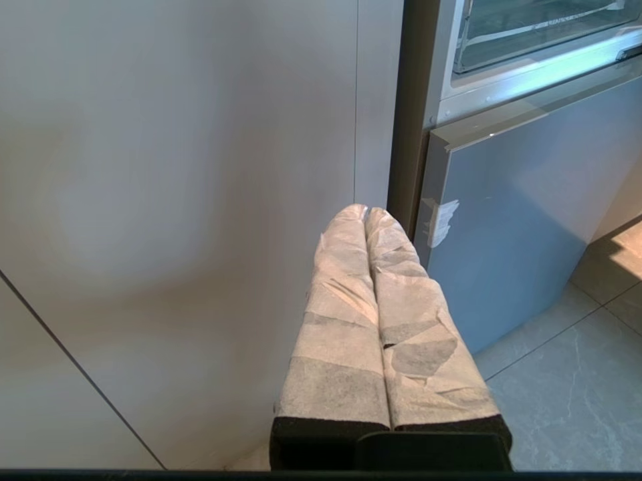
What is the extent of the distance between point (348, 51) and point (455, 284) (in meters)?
0.543

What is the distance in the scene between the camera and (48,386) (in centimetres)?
62.4

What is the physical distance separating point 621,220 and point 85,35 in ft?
5.228

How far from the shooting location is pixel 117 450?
0.810 meters

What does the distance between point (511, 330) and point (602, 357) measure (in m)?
0.261

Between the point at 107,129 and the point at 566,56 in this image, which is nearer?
the point at 107,129

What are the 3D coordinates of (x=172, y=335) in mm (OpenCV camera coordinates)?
(-235, 149, 690)

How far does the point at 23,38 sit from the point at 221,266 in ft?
1.193

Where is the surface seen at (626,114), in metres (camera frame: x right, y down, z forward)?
(0.581, -0.240, 0.831)

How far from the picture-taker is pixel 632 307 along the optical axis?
4.518 feet

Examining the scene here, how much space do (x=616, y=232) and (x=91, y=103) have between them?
5.797ft

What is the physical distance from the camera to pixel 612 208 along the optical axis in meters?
1.334

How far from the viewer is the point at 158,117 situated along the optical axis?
46.7 centimetres

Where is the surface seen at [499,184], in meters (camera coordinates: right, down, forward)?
(0.301, -0.096, 0.746)

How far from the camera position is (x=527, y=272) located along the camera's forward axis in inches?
42.17

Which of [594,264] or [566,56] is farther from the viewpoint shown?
[594,264]

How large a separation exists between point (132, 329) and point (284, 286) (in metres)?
0.248

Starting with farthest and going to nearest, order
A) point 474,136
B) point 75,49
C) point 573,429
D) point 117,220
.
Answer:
point 573,429 → point 474,136 → point 117,220 → point 75,49

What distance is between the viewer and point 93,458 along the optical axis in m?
0.784

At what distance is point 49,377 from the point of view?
0.615m

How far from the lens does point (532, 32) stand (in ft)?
2.415

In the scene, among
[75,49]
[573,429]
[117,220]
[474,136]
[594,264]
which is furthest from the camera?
[594,264]

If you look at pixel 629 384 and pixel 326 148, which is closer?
pixel 326 148
